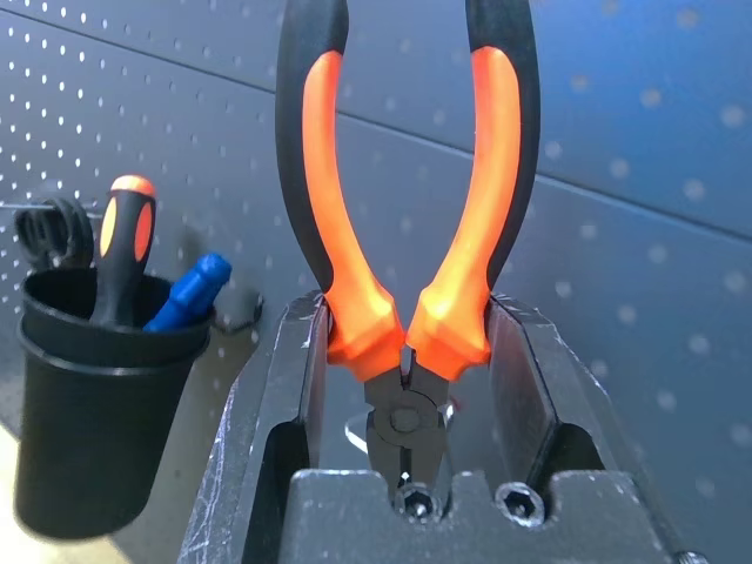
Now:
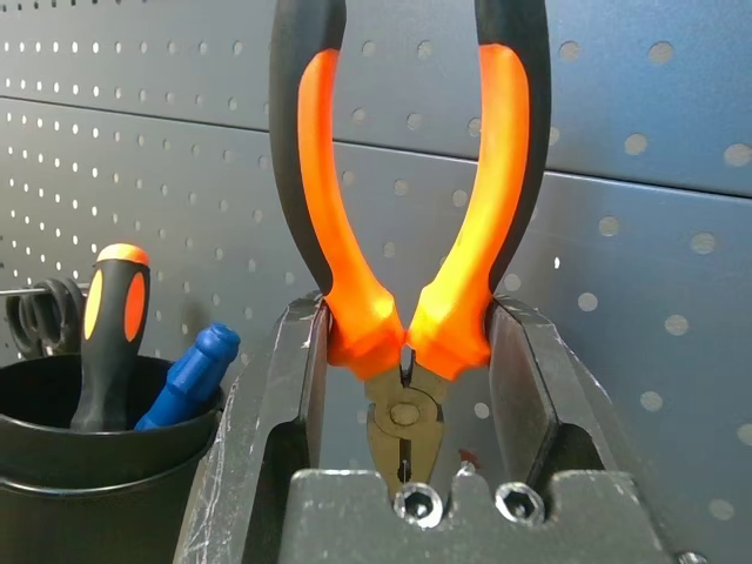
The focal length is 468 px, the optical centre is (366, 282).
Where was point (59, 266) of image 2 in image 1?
[60, 184]
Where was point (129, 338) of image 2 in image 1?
[138, 259]
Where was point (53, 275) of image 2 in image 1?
[56, 193]
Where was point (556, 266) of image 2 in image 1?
hidden
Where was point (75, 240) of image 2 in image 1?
[78, 162]
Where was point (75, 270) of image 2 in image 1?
[77, 191]
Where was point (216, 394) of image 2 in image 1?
[210, 310]
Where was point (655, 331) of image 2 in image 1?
[547, 292]
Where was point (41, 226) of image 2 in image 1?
[43, 144]
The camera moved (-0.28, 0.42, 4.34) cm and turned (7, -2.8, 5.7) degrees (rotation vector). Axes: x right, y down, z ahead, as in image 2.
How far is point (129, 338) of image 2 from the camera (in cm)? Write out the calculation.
Same point in image 1: (138, 259)
Lens distortion: small
Without the rotation = (138, 259) rotated by (-7, 2.8, -5.7) degrees = (166, 337)
Disparity in x = 166 - 129 = 37 px
Pixels from centre = 166 - 366 = -200 px
Depth = (focal length · move right - pixels from centre · move ahead) / disparity = (468 · (-0.28) - (-200) · 4.34) / 37 = (-131.04 - (-868)) / 37 = 736.96 / 37 = 19.9 cm
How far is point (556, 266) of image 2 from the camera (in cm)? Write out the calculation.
Same point in image 1: hidden, so can't triangulate
Depth ≈ 14.8 cm
